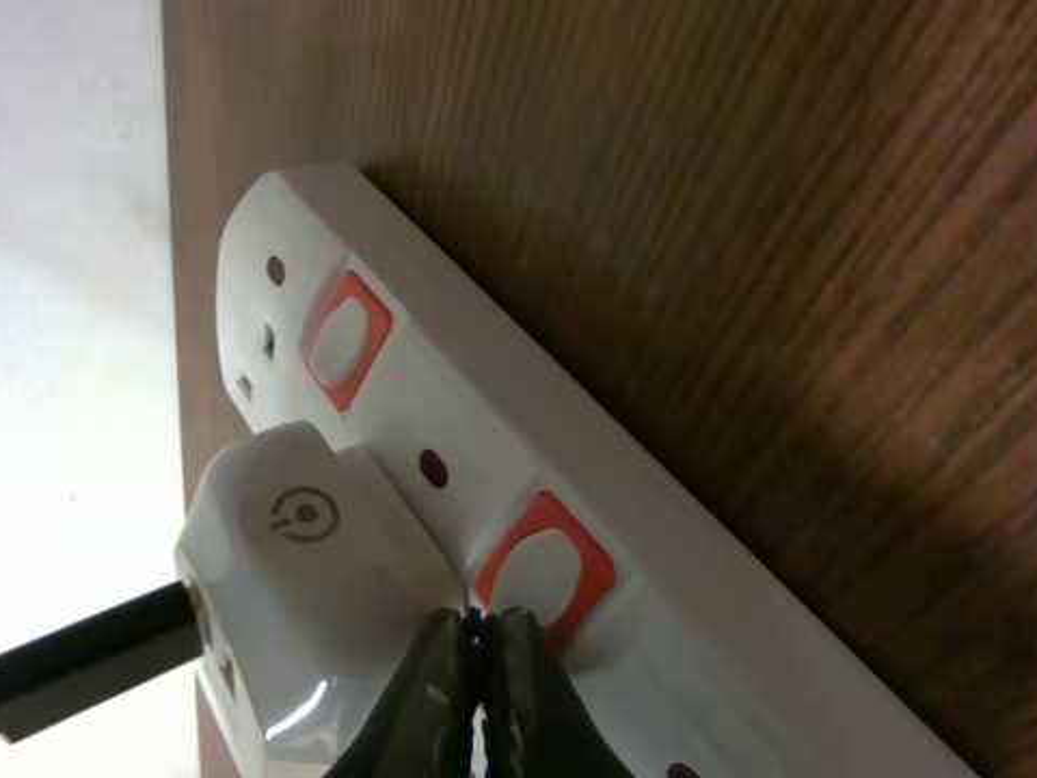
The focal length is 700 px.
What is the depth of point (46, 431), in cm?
29.2
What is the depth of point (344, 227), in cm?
12.8
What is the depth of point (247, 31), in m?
0.174
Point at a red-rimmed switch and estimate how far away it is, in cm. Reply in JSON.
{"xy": [549, 569], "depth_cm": 9.6}
